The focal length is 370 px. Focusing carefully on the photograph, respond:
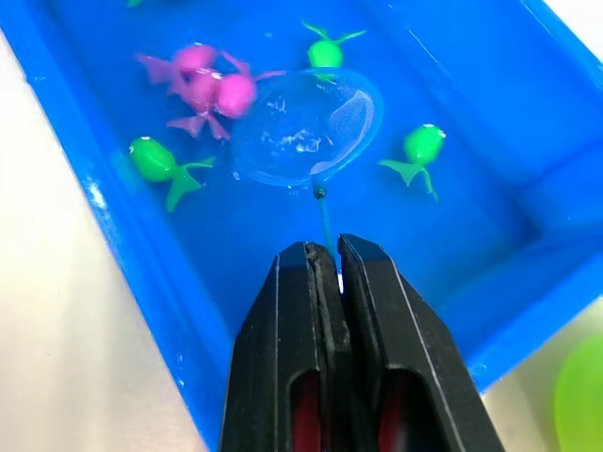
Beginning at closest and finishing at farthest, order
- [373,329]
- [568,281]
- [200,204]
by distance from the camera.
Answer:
1. [373,329]
2. [568,281]
3. [200,204]

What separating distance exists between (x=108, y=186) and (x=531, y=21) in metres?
0.183

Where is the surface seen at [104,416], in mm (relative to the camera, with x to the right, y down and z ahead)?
(-86, 84, 158)

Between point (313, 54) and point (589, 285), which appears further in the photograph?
point (313, 54)

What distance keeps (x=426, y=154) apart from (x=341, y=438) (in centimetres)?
15.2

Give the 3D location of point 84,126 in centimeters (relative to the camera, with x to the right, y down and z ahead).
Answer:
(-7.5, -3.3, 12.5)

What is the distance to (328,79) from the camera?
0.180 metres

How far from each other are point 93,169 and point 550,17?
0.628 feet

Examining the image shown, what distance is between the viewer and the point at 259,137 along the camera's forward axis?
0.172 meters

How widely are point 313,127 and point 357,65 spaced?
64 mm

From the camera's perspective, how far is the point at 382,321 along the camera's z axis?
0.199ft

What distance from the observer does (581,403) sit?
16.1 cm

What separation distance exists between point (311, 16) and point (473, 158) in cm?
12.3

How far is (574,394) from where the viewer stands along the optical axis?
0.539ft

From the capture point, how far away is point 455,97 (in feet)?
0.662

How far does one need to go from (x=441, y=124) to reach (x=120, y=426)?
0.215m

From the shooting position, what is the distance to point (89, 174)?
0.394 feet

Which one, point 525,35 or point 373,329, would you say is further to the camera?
point 525,35

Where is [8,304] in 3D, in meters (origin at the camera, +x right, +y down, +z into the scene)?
(-0.136, 0.038, 0.169)

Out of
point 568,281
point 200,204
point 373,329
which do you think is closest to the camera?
point 373,329

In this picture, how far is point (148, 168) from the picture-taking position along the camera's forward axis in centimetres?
16.8

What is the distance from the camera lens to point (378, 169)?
191 millimetres

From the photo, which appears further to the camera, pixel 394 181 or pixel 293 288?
pixel 394 181
